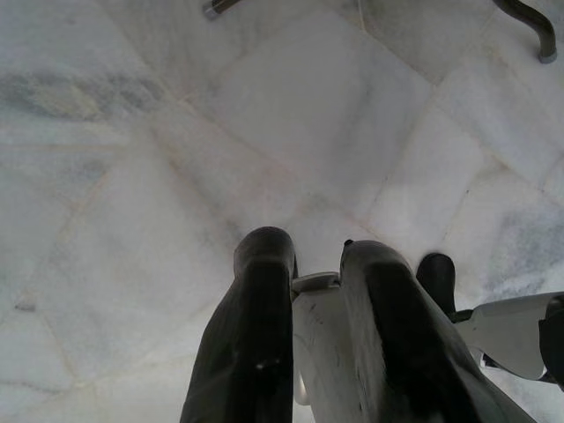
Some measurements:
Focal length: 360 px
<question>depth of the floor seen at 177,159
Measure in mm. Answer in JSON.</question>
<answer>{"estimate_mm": 618}</answer>
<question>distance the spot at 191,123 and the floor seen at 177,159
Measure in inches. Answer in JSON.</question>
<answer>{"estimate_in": 2.6}</answer>
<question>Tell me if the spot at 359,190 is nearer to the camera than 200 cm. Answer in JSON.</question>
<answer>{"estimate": true}</answer>
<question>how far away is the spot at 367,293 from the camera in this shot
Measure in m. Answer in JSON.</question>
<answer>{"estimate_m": 0.070}</answer>
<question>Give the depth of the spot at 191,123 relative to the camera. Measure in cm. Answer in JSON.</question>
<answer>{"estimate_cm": 62.0}</answer>
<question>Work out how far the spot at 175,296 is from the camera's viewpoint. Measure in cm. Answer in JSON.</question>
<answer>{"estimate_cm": 61.7}</answer>
